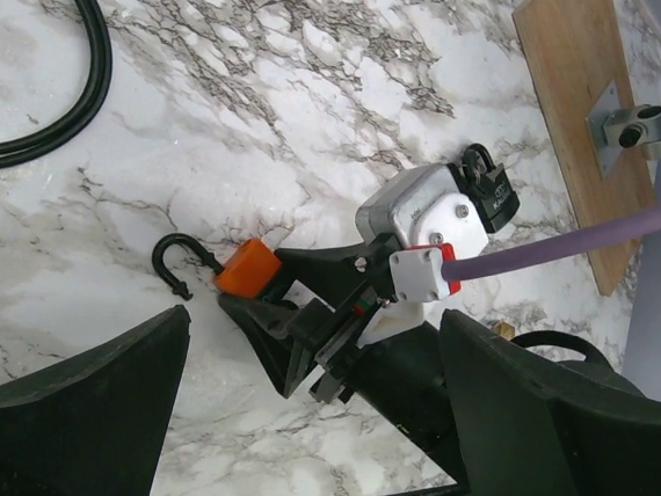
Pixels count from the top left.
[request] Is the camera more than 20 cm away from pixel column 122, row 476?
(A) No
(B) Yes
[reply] A
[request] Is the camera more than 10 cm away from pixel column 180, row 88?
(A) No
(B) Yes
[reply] B
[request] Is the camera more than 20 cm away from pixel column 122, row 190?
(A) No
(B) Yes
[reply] B
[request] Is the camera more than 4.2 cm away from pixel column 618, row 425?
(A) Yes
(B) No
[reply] A
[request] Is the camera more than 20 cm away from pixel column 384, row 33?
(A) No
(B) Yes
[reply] B
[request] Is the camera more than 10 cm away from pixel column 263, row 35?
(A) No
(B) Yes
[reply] B
